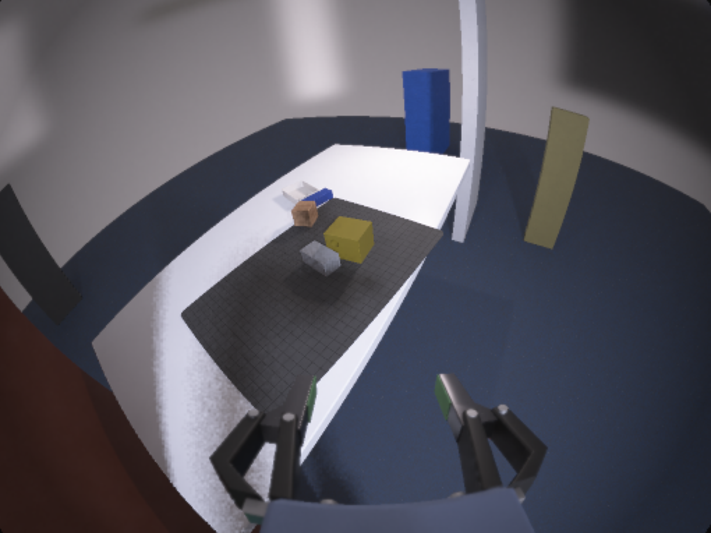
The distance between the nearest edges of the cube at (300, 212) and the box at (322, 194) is 1 inch.
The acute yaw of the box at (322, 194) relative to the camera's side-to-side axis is 44°.
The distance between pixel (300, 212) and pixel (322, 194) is 4 inches.
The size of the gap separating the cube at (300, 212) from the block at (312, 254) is 4 inches.
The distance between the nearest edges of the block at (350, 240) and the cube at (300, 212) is 3 inches.
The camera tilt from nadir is 47°.
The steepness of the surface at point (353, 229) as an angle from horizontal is 0°.
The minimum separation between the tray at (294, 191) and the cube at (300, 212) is 2 inches.
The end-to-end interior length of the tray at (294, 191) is 4 inches.
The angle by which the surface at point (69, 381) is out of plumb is 0°.
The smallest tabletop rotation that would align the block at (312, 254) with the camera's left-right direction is 43°.
